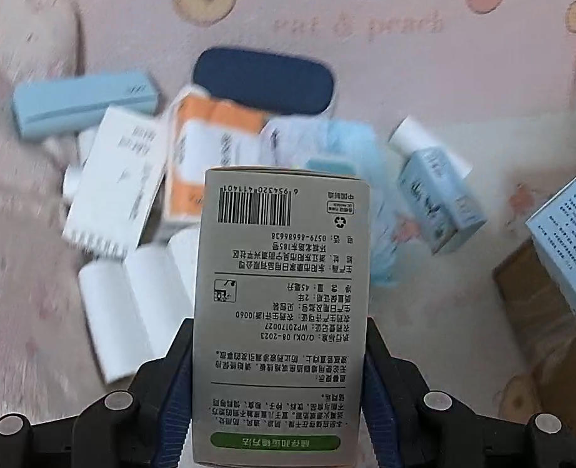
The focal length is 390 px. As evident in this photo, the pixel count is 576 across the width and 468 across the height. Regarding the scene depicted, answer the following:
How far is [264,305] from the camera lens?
10.4cm

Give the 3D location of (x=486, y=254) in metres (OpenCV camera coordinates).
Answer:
(0.226, 0.024, 0.395)

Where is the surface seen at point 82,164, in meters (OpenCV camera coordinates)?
(-0.199, -0.067, 0.329)

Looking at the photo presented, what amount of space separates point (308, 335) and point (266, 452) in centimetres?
3.7

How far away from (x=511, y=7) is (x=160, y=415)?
1.769 feet

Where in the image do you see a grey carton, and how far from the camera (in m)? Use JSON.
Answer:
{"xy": [282, 314], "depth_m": 0.104}

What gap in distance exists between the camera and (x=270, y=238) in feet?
0.35

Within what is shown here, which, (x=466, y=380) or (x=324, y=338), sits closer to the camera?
(x=324, y=338)

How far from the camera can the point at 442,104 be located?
0.45 metres

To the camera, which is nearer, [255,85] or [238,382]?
[238,382]

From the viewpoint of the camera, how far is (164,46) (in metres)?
0.39

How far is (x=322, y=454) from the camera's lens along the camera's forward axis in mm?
97

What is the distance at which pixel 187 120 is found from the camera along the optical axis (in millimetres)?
302

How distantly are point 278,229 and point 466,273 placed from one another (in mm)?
339

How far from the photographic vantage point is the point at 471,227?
348 millimetres

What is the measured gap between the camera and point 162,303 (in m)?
0.29
